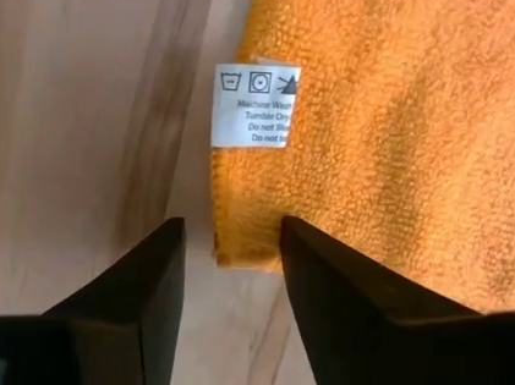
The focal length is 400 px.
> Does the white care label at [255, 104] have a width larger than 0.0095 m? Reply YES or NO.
YES
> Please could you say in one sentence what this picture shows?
A black two-fingered gripper is positioned at the corner of an orange cloth with a white care label, on a wooden surface.
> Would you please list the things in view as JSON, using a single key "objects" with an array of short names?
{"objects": ["orange cloth", "white care label", "wooden surface", "black gripper fingers"]}
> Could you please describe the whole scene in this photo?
An orange, fluffy cloth lies on a light wooden surface with darker streaks in the grain. A white care label with washing symbols and printed text is attached near the cloth's edge. Two dark gripper fingers reach in from the bottom, on either side of the cloth's corner.
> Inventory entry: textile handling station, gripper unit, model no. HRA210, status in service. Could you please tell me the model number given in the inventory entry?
HRA210
